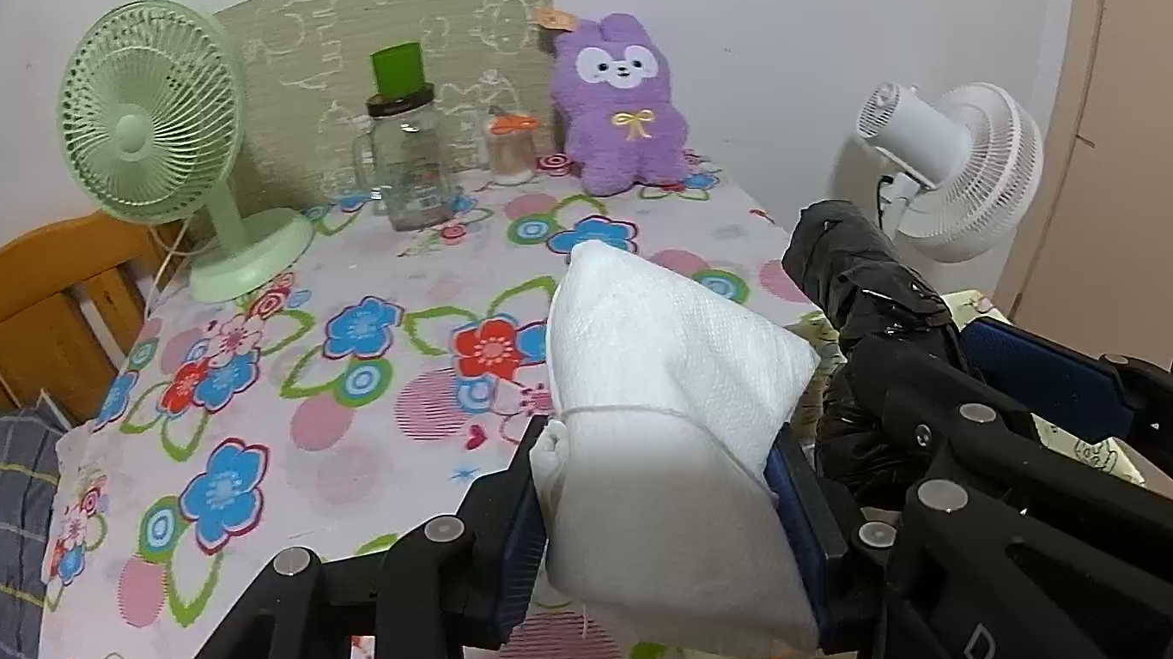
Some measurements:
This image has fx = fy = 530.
Question: depth of the purple plush rabbit
Answer: 20.8 inches

Question: With the gripper opened to 2 inches, will the purple plush rabbit fit between the fingers? True or false?
Answer: False

